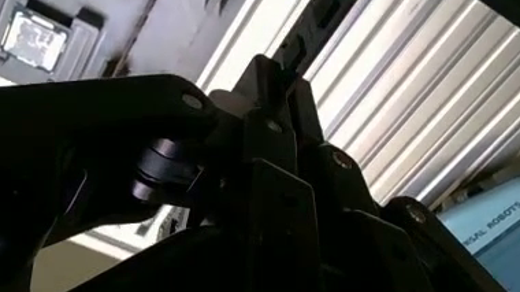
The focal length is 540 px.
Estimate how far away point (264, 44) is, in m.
0.369
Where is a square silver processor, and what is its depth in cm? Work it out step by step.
Pixel: (37, 41)
Opposite edges: (8, 27), (61, 53)
Size in pixels = √((61 − 8)² + (53 − 27)²) = 59 px
True size ≈ 3.6 cm
Distance = focal length × true size / size in pixels = 540 × 3.6 / 59 = 32.9 cm
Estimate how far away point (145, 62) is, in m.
0.368
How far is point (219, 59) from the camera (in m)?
0.373
